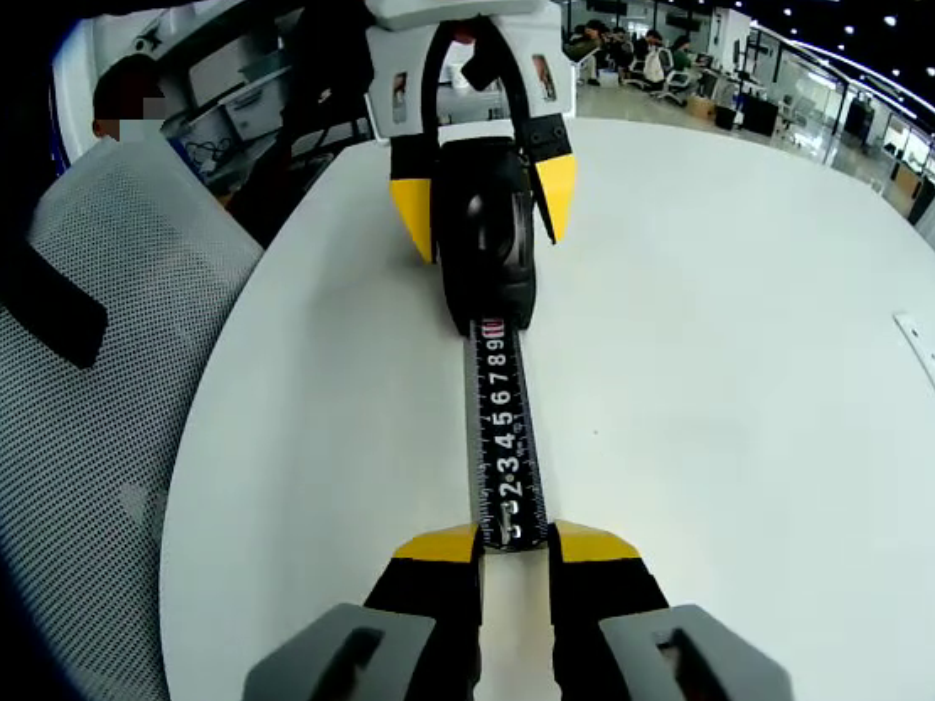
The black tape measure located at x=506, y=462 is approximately 22 mm in width.
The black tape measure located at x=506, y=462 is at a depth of 130 mm.
